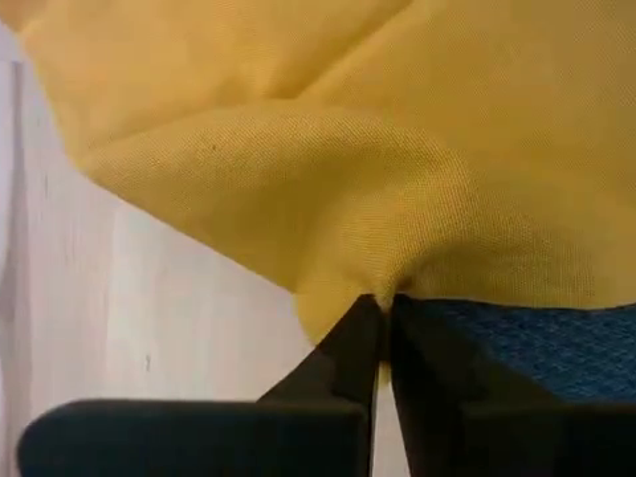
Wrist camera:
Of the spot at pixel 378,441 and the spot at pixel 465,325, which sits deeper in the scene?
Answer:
The spot at pixel 378,441 is further.
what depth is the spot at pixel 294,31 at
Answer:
It's 121 millimetres away.
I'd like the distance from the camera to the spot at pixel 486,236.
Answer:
99 millimetres, roughly.
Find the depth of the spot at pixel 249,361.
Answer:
153 millimetres.
